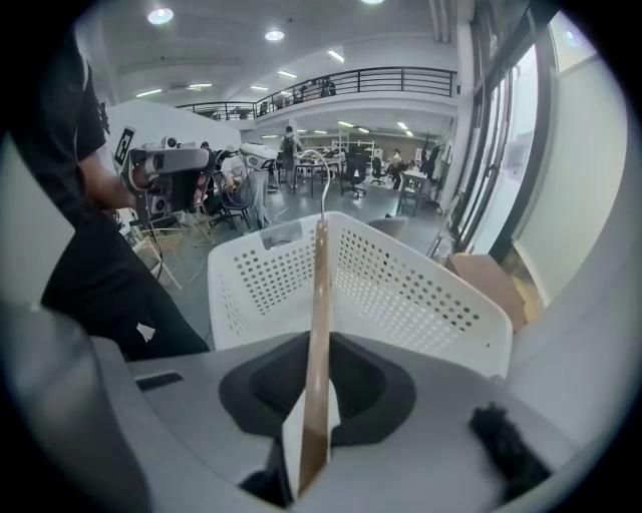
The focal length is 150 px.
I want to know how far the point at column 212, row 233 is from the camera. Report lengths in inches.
About 82 inches
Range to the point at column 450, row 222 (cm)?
About 245 centimetres
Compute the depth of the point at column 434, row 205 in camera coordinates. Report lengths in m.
About 3.01 metres
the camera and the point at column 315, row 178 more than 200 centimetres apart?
Yes
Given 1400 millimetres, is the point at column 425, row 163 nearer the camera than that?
No
